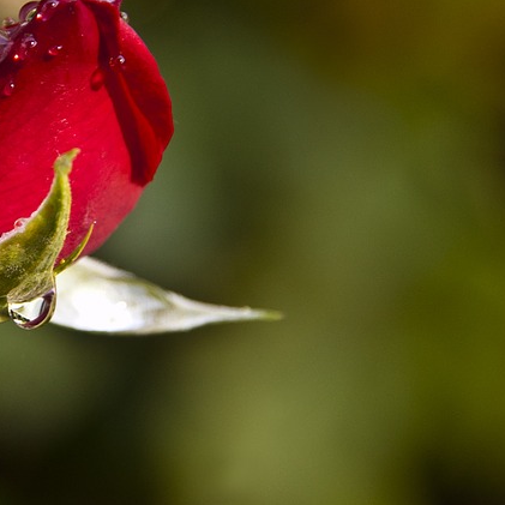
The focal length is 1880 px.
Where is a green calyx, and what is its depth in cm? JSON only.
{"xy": [8, 259], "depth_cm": 15.2}
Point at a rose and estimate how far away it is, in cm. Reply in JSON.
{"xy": [1, 130], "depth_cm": 15.3}
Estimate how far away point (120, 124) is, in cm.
15.4
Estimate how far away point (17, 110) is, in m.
0.15
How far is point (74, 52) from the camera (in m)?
0.15
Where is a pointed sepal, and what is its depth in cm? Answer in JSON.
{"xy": [133, 305], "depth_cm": 16.6}
